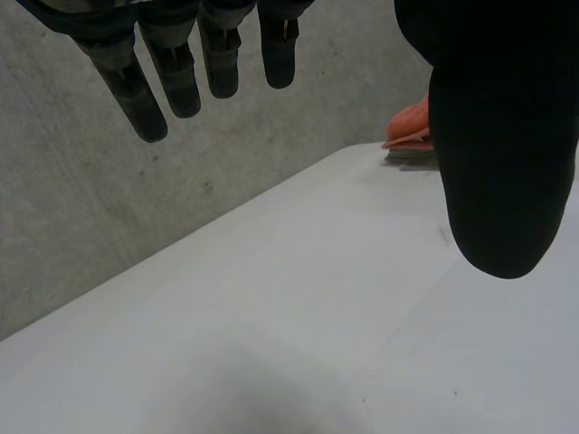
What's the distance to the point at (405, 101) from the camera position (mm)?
1180 mm
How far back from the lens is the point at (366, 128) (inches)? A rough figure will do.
42 in
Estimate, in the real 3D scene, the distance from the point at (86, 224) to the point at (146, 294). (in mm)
206 mm
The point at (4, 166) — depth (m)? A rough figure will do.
0.55 m
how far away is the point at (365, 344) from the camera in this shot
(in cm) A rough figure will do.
29 cm
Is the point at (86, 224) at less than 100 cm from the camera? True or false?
true
